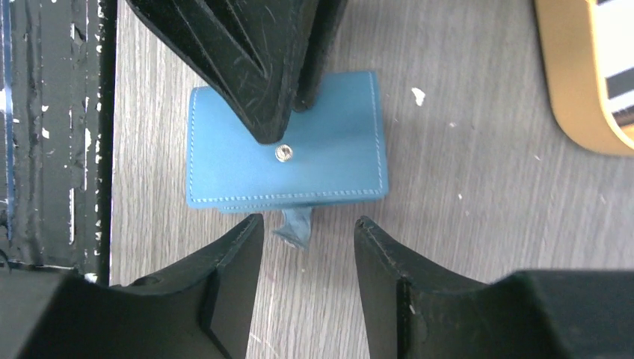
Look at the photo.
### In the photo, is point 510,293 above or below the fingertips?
In the photo, point 510,293 is below the fingertips.

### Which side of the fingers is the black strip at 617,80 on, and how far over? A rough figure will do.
0.16 m right, approximately.

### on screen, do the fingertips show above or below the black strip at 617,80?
The fingertips appear below the black strip at 617,80 in the picture.

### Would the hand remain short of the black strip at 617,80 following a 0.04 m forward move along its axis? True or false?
true

